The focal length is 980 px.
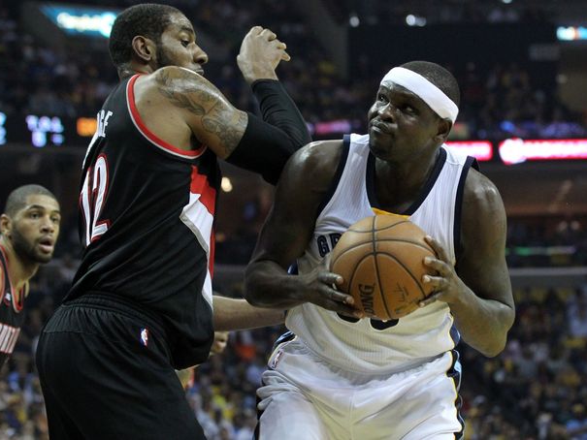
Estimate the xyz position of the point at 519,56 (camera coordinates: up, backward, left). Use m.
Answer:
(4.22, -25.35, -5.83)

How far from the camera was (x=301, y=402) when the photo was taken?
3.86 metres

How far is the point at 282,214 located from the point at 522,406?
13.0 metres

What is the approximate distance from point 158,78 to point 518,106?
20641mm

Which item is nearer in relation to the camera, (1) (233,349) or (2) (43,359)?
(2) (43,359)

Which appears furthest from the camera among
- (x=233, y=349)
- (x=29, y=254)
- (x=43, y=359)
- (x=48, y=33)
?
(x=48, y=33)

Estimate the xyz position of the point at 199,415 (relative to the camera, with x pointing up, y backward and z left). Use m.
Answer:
(-2.59, -13.04, 1.25)

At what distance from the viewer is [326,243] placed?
3.83m

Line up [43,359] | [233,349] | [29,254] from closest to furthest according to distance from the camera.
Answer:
1. [43,359]
2. [29,254]
3. [233,349]

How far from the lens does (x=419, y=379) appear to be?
12.6ft

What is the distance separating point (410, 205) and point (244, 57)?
1.01 m

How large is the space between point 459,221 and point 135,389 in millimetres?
1359

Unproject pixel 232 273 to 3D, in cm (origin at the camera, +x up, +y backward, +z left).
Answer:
(-115, -2106, 131)

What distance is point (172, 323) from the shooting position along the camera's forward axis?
3550 millimetres

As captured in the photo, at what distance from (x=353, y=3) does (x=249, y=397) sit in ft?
48.6

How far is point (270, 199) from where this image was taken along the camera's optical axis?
83.6ft

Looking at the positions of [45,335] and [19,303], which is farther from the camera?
[19,303]

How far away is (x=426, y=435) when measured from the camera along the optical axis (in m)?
3.72

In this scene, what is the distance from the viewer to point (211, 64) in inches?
974

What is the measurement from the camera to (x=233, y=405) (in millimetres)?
13944

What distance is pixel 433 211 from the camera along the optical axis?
375cm

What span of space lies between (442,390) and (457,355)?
25 centimetres
